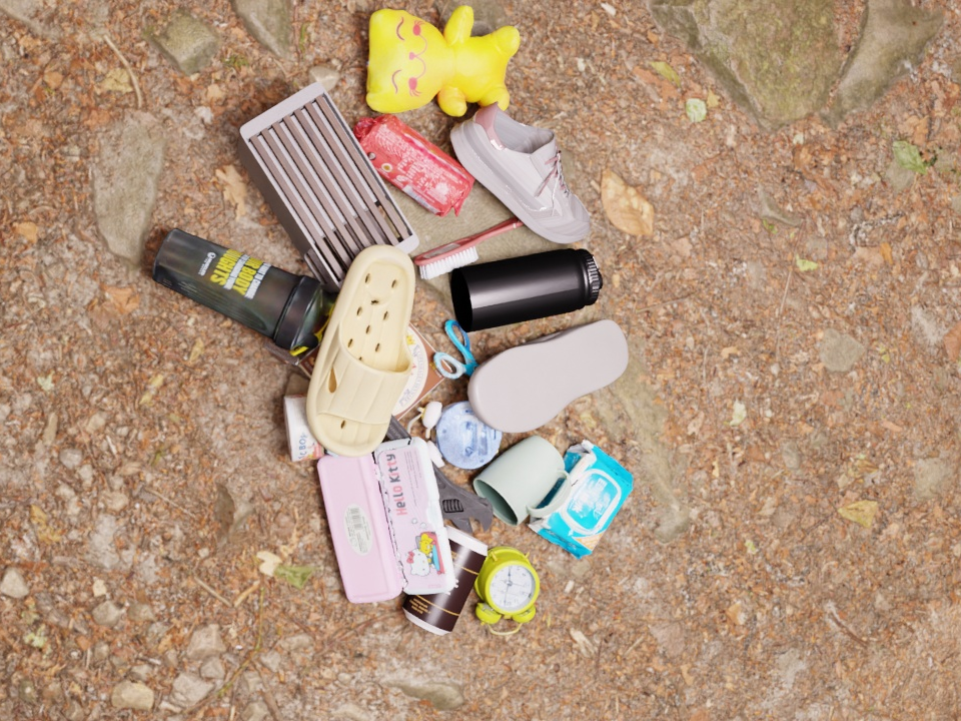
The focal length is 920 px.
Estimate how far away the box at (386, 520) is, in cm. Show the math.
Edge pixels: (382, 442), (414, 594)
Actual size ≈ 19.7 cm
Apparent size = √((414 − 382)² + (594 − 442)²) = 155 px
Distance = focal length × actual size ÷ apparent size = 920 × 19.7 ÷ 155 = 116.9 cm
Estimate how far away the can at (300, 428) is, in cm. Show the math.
Edge pixels: (296, 395), (308, 460)
Actual size ≈ 8.3 cm
Apparent size = √((308 − 296)² + (460 − 395)²) = 66 px
Distance = focal length × actual size ÷ apparent size = 920 × 8.3 ÷ 66 = 115.7 cm
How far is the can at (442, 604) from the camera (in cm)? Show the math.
Edge pixels: (468, 534), (421, 627)
Actual size ≈ 13.6 cm
Apparent size = √((468 − 421)² + (627 − 534)²) = 104 px
Distance = focal length × actual size ÷ apparent size = 920 × 13.6 ÷ 104 = 120.3 cm
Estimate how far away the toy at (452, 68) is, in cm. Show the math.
Edge pixels: (368, 49), (518, 49)
Actual size ≈ 19.3 cm
Apparent size = 518 − 368 = 150 px
Distance = focal length × actual size ÷ apparent size = 920 × 19.3 ÷ 150 = 118.4 cm
